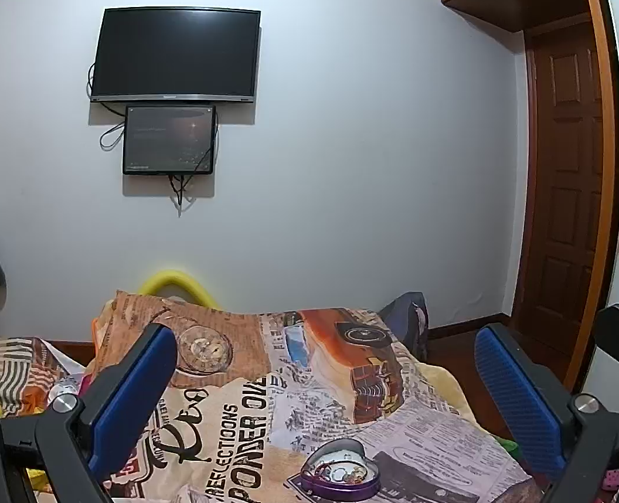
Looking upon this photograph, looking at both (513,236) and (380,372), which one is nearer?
(380,372)

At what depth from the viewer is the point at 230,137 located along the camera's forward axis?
4.909ft

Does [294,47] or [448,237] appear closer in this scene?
[294,47]

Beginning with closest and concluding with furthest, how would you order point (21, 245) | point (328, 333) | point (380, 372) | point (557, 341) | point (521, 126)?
point (380, 372)
point (328, 333)
point (21, 245)
point (557, 341)
point (521, 126)

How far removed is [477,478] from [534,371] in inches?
17.01

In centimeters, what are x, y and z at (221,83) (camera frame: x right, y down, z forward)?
(-37.8, -69.6, 136.5)

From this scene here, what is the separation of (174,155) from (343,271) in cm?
96.5

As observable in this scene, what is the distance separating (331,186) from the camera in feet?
5.52

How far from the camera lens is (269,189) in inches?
62.87

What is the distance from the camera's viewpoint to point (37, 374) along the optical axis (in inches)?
30.42

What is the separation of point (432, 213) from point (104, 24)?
1896 mm

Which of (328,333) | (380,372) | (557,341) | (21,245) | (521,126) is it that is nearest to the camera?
(380,372)

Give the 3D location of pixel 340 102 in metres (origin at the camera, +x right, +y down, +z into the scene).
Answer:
(0.145, -0.704, 1.608)

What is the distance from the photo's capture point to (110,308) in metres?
0.79

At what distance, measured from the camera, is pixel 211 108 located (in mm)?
1375

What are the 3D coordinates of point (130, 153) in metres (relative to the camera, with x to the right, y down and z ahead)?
(-0.740, -0.388, 1.311)

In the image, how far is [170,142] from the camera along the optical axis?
4.442 ft

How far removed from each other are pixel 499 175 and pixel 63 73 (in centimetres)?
246.8

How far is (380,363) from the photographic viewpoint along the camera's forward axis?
31.94 inches

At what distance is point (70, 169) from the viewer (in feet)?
4.27

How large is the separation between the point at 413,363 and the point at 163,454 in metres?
0.58

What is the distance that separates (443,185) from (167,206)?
1.43 meters
